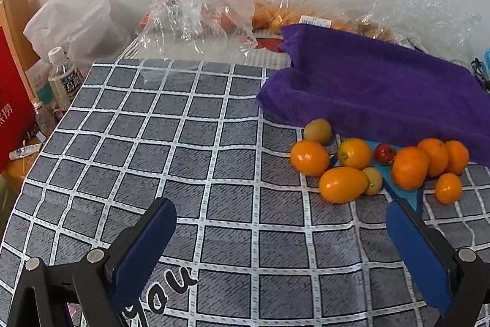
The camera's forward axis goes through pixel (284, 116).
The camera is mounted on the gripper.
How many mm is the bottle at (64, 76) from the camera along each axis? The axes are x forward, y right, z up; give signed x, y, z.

(316, -365, 84)

